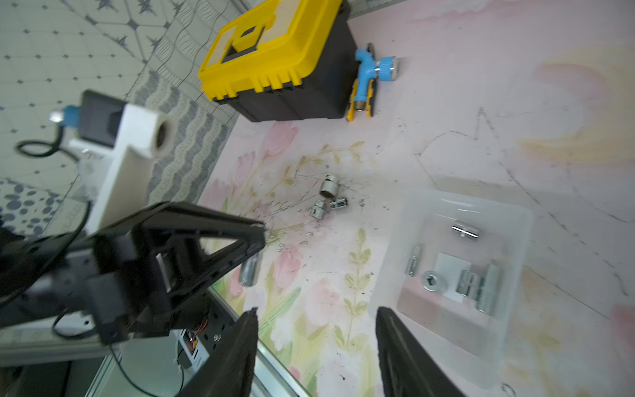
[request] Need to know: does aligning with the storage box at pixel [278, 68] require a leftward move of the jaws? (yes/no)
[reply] yes
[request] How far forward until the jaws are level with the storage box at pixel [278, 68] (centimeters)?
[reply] Around 34.9 cm forward.
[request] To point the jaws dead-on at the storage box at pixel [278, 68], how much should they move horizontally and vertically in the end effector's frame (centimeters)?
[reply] It's 6.2 cm left and 9.7 cm up in the gripper's frame.
